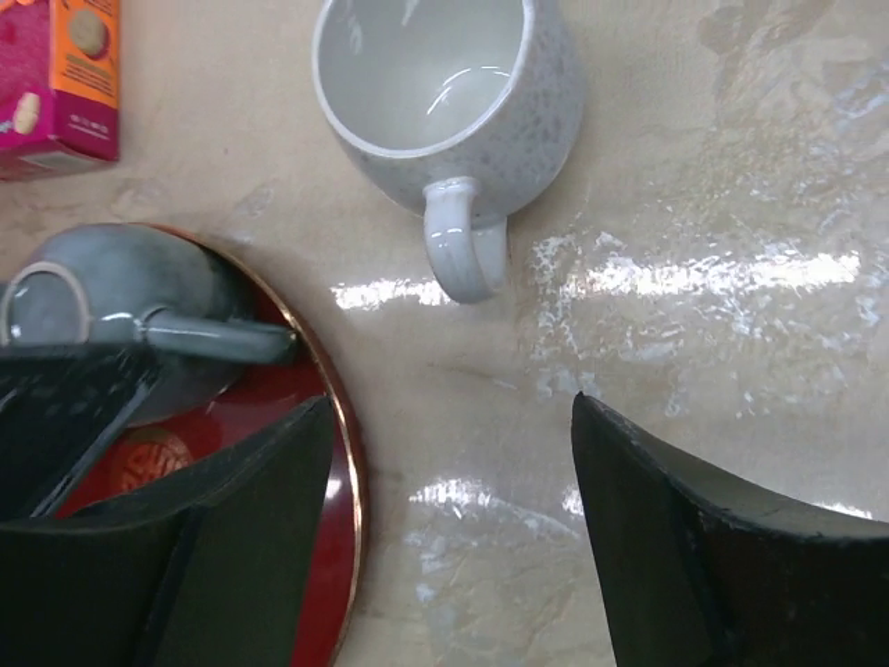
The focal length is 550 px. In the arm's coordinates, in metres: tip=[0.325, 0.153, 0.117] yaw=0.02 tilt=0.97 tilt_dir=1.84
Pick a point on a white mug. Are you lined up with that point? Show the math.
White mug: at (452, 97)
Where the gripper would land if lowered straight down: (533, 391)
Offset right in the picture ≈ -0.036 m
Offset up in the picture ≈ 0.140 m
Picture right, in the arm's axes = (cos(yaw), sin(yaw)) = (cos(0.02), sin(0.02)) = (1.000, 0.020)
Picture up, in the arm's axes = (-sin(yaw), cos(yaw)) = (-0.020, 1.000)
Move = offset right × picture right + offset up × picture up = -0.036 × (1.000, 0.020) + 0.140 × (-0.020, 1.000) = (-0.039, 0.139) m
Target = tip + move = (0.325, 0.153) + (-0.039, 0.139) = (0.286, 0.292) m
Distance to move = √((-0.039)² + 0.139²) = 0.144 m
Lined up (within 0.02 m)? 0.144 ≥ 0.02, so no
